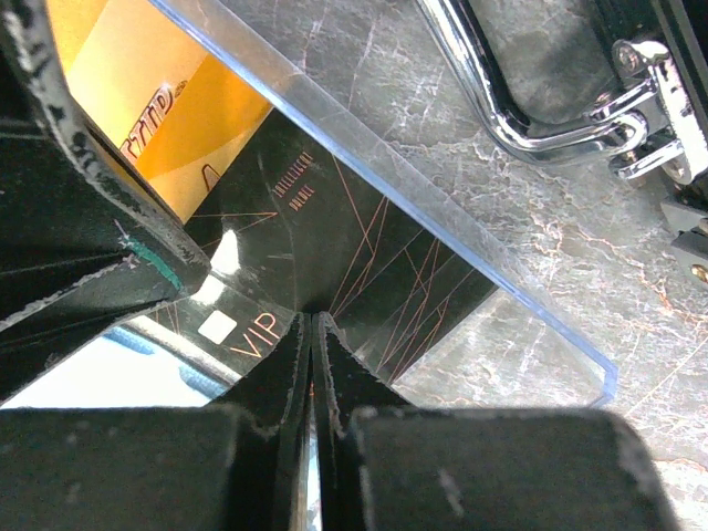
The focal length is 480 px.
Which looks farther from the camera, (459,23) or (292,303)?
(292,303)

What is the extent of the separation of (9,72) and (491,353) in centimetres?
15.7

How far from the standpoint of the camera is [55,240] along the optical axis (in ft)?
0.263

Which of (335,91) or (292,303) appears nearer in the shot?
(335,91)

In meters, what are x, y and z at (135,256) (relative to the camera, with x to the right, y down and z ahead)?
(-0.048, -0.002, 0.100)

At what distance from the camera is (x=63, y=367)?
6.78 inches

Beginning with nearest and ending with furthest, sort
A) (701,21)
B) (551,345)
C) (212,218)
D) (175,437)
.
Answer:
(175,437) → (701,21) → (212,218) → (551,345)

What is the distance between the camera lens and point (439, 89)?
5.37 inches

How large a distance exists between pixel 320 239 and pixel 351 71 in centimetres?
5.0

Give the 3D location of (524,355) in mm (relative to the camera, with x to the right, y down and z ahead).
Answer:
(59, 31, 171)

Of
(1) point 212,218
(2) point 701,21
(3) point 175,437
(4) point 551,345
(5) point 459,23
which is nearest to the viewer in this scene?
(3) point 175,437

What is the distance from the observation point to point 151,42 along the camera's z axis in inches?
4.99

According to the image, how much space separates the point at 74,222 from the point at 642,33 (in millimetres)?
116

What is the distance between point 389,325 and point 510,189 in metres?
0.058

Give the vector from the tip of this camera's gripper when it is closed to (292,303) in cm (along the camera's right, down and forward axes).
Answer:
(-0.8, -0.5, 1.0)

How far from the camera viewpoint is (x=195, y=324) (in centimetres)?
16.2

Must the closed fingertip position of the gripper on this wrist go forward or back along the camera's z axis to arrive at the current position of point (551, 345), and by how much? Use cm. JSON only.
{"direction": "forward", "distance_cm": 2.0}

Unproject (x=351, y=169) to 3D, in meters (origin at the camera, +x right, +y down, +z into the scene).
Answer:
(-0.001, -0.028, 0.143)

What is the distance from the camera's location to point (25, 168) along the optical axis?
64mm

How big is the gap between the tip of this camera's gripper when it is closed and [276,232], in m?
0.030

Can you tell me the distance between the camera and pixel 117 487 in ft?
0.095

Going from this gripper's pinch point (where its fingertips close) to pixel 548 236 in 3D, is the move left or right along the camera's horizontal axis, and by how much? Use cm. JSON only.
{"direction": "right", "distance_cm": 7.3}

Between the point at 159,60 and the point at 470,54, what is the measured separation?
0.274 ft

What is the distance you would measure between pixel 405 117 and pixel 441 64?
0.055 ft

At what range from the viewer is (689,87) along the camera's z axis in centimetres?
9.9

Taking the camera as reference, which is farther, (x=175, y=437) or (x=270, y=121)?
(x=270, y=121)

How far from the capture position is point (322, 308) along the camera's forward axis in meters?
0.160
